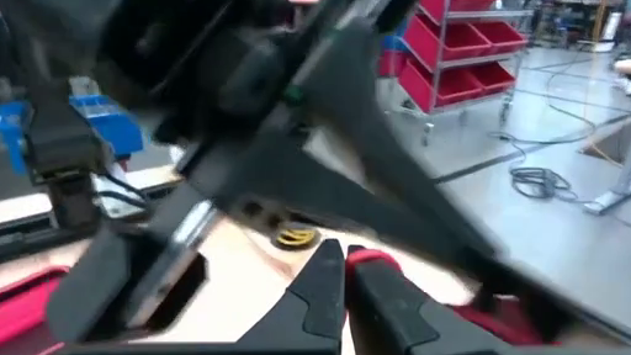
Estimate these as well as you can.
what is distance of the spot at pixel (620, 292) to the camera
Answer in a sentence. The camera is 156 centimetres from the spot at pixel (620, 292).
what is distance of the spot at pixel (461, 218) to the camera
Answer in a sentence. The camera is 12 centimetres from the spot at pixel (461, 218).
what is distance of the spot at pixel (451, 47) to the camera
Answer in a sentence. The camera is 294 centimetres from the spot at pixel (451, 47).
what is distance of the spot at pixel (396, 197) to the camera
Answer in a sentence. The camera is 12 centimetres from the spot at pixel (396, 197).
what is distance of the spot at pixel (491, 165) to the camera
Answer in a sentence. The camera is 269 centimetres from the spot at pixel (491, 165).
